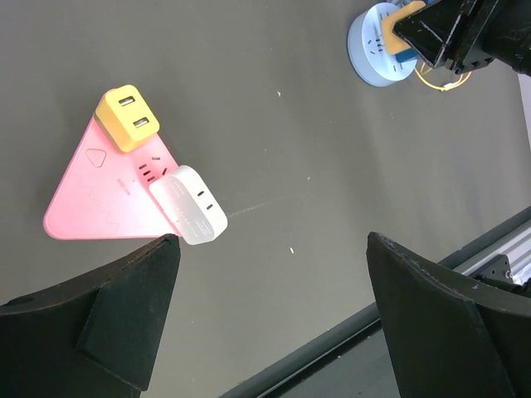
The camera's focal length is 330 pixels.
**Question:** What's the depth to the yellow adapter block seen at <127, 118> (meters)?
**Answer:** 0.237 meters.

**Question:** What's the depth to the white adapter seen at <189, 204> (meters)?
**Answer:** 0.256 meters.

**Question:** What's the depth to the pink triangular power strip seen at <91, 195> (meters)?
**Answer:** 0.258 meters.

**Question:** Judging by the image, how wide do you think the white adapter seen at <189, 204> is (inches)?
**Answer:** 2.5 inches.

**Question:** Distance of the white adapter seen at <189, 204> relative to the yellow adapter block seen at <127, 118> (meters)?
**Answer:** 0.078 meters.

